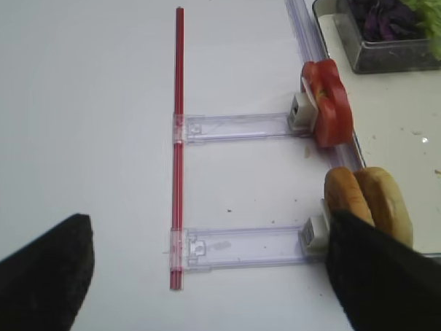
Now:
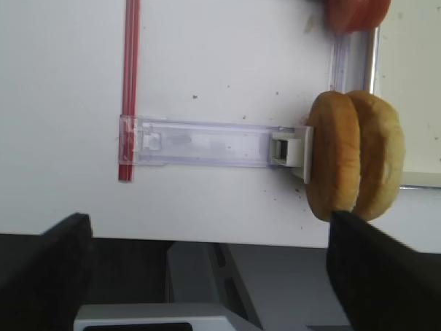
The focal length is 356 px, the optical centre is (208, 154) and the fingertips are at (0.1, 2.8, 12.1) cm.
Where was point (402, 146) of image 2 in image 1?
[394, 183]
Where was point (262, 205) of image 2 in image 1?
[308, 300]
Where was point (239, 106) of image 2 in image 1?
[267, 214]
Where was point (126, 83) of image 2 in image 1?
[175, 206]
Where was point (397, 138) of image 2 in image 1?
[387, 178]
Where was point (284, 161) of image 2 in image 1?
[313, 240]
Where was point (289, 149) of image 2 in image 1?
[313, 226]
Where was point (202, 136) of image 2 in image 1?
[240, 241]
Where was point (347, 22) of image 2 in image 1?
[327, 136]
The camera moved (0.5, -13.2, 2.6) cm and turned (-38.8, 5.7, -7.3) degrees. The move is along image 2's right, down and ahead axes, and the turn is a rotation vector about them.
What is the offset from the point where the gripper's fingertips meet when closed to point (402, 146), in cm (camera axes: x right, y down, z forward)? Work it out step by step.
In image 1: (394, 183)
Lens distortion: small
With the camera's turn undone = (394, 183) rotated by (38.8, -5.7, 7.3) degrees = (388, -54)
Parallax in y = -54 - 146 = -200 px
Pixels from centre = -54 - 154 = -208 px
Depth = (focal length · move down - pixels from centre · move ahead) / parallax = (356 · (-13.2) - (-208) · 2.6) / (-200) = (-4699.2 - (-540.8)) / (-200) = -4158.4 / (-200) = 20.8 cm
Right of the camera = (x - centre x) · depth / focal length = (402 - 208) · 20.8 / 356 = 11.3 cm
Down from the camera = (y - centre y) · depth / focal length = (146 - 154) · 20.8 / 356 = -0.5 cm
From the fingertips = (right, down, depth) - fingertips = (11.3, -0.5, 20.8) - (0.1, 2.8, 12.1) = (11.2, -3.3, 8.7) cm
Between the fingers? no
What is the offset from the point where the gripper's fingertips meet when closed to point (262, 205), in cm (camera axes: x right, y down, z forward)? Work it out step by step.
In image 1: (308, 300)
Lens distortion: small
With the camera's turn undone = (308, 300) rotated by (38.8, -5.7, 7.3) degrees = (263, 57)
Parallax in y = 57 - 205 = -148 px
Pixels from centre = 57 - 154 = -97 px
Depth = (focal length · move down - pixels from centre · move ahead) / parallax = (356 · (-13.2) - (-97) · 2.6) / (-148) = (-4699.2 - (-252.2)) / (-148) = -4447 / (-148) = 30.0 cm
Right of the camera = (x - centre x) · depth / focal length = (262 - 208) · 30.0 / 356 = 4.6 cm
Down from the camera = (y - centre y) · depth / focal length = (205 - 154) · 30.0 / 356 = 4.3 cm
From the fingertips = (right, down, depth) - fingertips = (4.6, 4.3, 30.0) - (0.1, 2.8, 12.1) = (4.5, 1.5, 17.9) cm
Between the fingers? no
